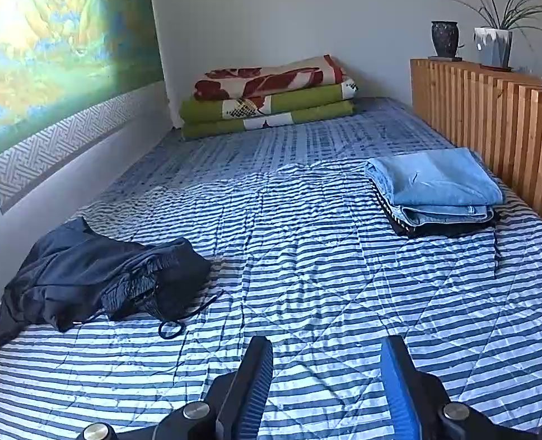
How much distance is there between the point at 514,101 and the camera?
661mm

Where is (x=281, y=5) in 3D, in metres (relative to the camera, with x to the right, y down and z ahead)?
(0.017, -1.300, 1.827)

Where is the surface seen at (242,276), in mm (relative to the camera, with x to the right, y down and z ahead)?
(-51, 99, 617)

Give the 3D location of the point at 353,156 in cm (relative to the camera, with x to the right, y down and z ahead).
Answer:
(26.4, -21.2, 111.0)

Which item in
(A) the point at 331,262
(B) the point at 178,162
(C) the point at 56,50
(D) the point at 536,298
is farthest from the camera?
(B) the point at 178,162

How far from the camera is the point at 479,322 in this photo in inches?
15.84

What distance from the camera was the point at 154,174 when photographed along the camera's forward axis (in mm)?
1390

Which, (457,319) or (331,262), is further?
(331,262)

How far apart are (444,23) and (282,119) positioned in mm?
897

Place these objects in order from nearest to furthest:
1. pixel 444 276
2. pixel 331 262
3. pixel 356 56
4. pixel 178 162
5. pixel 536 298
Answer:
pixel 536 298, pixel 444 276, pixel 331 262, pixel 178 162, pixel 356 56

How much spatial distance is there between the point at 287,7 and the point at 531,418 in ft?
7.18

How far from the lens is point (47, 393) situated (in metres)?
0.45

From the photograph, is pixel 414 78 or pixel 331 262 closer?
pixel 331 262

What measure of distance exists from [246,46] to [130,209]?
1.38m

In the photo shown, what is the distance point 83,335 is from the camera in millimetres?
562

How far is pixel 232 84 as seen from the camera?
1642 millimetres

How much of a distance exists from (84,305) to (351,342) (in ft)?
1.68

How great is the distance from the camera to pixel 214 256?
0.70m

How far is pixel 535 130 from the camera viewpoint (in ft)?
1.94

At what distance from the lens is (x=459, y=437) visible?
0.05 m

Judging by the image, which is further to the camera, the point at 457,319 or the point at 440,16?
the point at 440,16

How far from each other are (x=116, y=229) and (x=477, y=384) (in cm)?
94.8

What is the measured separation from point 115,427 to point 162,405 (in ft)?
0.26
